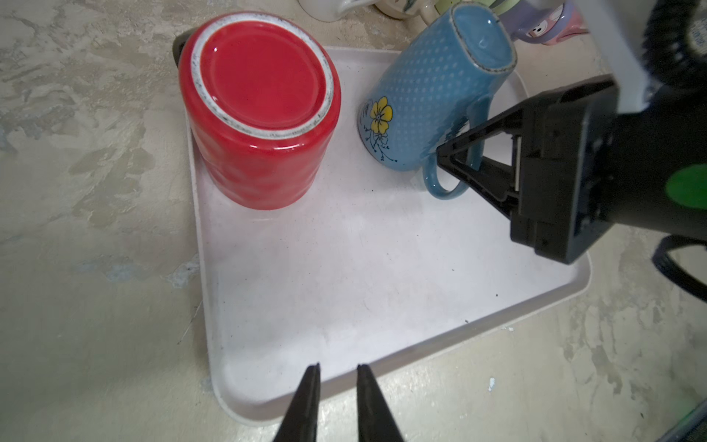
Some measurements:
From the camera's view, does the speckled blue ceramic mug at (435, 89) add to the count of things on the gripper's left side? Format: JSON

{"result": "no"}

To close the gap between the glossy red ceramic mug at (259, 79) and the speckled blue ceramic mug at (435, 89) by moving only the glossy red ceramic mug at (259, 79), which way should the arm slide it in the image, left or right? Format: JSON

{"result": "right"}

